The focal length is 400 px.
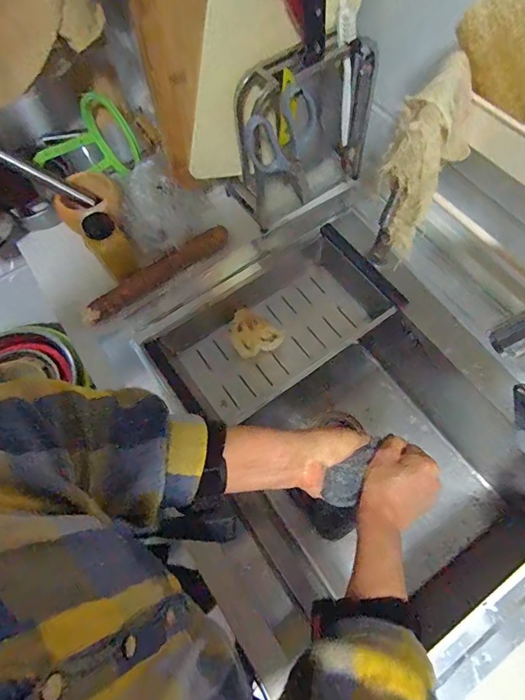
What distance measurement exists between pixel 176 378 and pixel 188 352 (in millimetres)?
47

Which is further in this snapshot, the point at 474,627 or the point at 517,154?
the point at 474,627

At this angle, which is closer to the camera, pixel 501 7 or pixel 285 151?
pixel 501 7

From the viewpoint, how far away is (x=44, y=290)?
41.21 inches

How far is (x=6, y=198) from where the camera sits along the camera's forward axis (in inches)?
26.76

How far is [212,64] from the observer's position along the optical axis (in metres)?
0.54

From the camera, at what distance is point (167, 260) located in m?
0.70

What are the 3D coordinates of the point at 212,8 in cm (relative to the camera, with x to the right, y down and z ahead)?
(-5.8, -39.6, 48.7)

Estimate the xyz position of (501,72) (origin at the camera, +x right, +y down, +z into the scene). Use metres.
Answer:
(0.215, -0.249, 0.366)

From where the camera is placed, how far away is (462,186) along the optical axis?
0.55 metres

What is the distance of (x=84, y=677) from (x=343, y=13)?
28.06 inches

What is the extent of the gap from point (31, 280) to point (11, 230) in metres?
0.34

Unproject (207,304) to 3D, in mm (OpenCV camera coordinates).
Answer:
(-92, -77, 689)

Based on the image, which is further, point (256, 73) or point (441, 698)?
point (256, 73)

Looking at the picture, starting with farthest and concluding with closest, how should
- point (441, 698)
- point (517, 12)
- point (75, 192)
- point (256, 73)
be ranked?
point (75, 192), point (256, 73), point (441, 698), point (517, 12)

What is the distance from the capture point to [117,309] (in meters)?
0.68

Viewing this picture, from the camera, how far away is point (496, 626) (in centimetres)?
47.0

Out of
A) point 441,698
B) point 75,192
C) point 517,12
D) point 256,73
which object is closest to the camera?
point 517,12

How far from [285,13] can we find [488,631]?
2.634 ft

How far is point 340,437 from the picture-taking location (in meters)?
0.43

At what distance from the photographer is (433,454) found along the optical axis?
0.74m

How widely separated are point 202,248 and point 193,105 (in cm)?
20.9

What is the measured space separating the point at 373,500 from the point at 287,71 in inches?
19.99
